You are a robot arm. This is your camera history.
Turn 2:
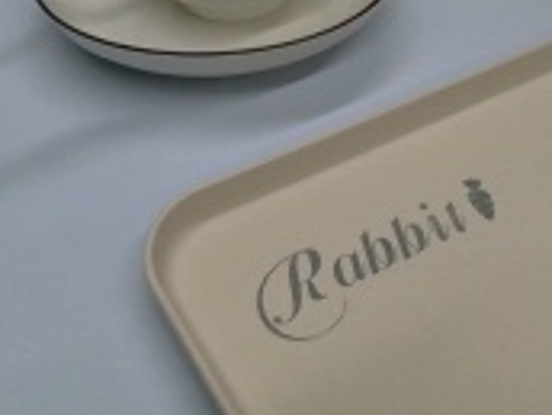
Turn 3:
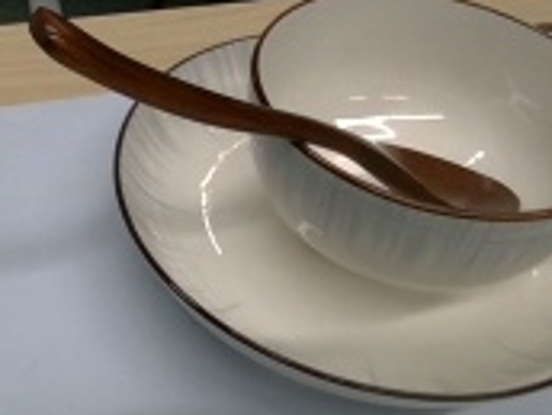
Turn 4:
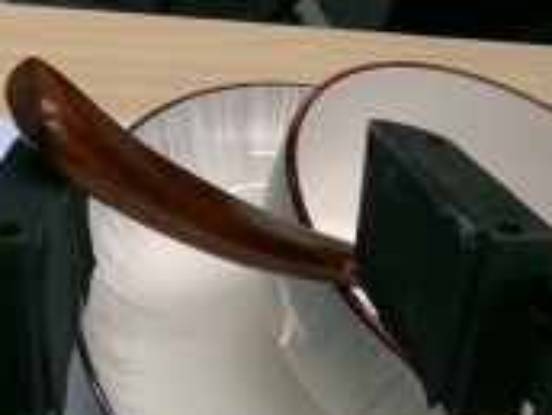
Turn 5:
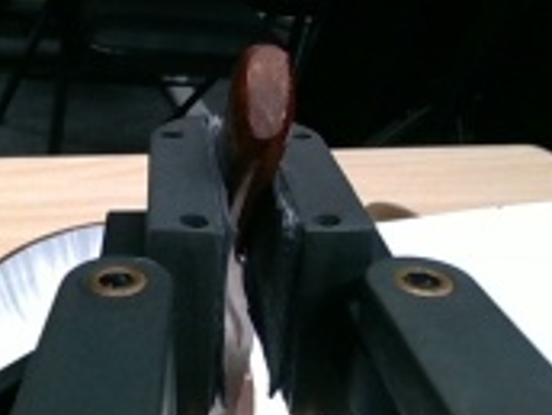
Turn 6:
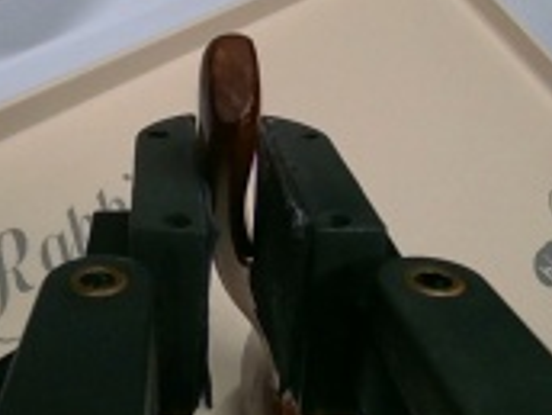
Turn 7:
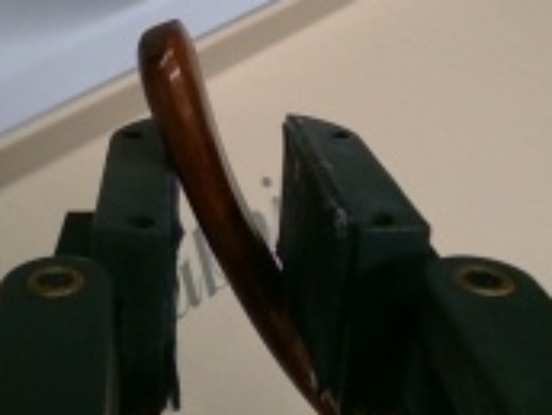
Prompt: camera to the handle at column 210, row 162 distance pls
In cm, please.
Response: 9.4

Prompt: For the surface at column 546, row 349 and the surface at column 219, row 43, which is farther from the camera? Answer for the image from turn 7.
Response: surface at column 219, row 43

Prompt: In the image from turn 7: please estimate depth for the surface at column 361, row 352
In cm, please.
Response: 8.5

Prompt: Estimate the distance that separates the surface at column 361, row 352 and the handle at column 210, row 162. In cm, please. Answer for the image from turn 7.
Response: 3.1

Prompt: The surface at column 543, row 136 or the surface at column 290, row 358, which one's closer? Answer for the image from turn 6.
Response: surface at column 290, row 358

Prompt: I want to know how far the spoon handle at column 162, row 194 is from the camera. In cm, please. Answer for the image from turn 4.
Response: 9.0

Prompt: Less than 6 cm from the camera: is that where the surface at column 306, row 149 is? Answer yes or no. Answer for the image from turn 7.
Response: no

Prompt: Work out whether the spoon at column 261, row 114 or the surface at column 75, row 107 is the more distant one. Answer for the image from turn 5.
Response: surface at column 75, row 107

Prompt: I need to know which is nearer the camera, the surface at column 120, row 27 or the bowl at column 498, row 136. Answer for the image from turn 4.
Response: bowl at column 498, row 136

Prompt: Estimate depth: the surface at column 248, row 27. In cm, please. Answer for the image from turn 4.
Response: 38.0

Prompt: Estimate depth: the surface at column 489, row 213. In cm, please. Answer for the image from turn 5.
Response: 46.1

